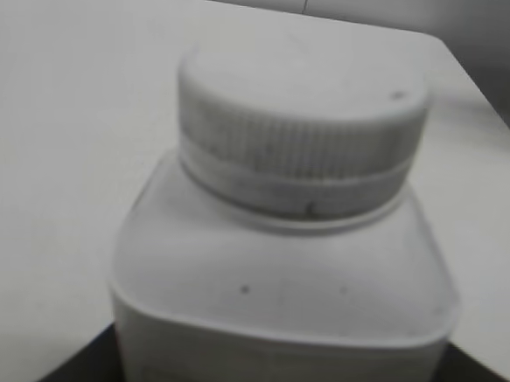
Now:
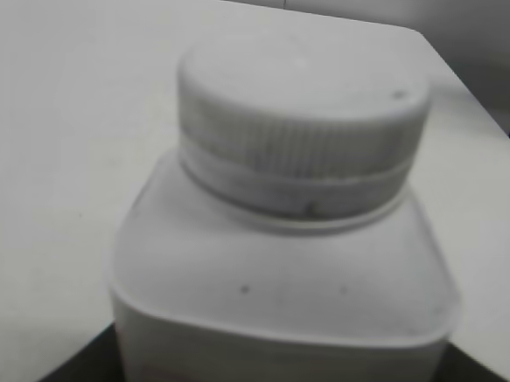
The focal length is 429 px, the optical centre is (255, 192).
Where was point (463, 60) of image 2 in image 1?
[481, 65]
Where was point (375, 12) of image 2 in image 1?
[394, 17]
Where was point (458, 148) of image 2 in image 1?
[477, 166]
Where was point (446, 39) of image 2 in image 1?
[465, 45]
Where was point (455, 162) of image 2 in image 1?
[473, 181]
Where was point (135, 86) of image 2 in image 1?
[160, 101]
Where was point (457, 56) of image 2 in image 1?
[475, 61]
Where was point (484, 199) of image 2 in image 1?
[501, 221]
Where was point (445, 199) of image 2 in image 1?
[464, 221]
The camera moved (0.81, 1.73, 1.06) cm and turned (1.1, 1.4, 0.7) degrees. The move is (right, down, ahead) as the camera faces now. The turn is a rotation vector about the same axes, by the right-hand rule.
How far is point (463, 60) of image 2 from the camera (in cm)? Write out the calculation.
In image 1: (481, 65)
Lens distortion: small
Corrected for the turn = (481, 65) rotated by (-1.1, -1.4, -0.7) degrees = (465, 73)
Disparity in y = 73 - 60 = 13 px
Pixels from centre = 73 - 192 = -119 px
Depth = (focal length * move down - pixels from centre * move ahead) / disparity = (429 * 1.73 - (-119) * 1.06) / 13 = (742.17 - (-126.14)) / 13 = 868.31 / 13 = 66.8 cm
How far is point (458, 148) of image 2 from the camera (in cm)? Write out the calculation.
In image 1: (477, 166)
Lens distortion: small
Corrected for the turn = (477, 166) rotated by (-1.1, -1.4, -0.7) degrees = (463, 172)
Disparity in y = 172 - 148 = 24 px
Pixels from centre = 172 - 192 = -20 px
Depth = (focal length * move down - pixels from centre * move ahead) / disparity = (429 * 1.73 - (-20) * 1.06) / 24 = (742.17 - (-21.2)) / 24 = 763.37 / 24 = 31.8 cm
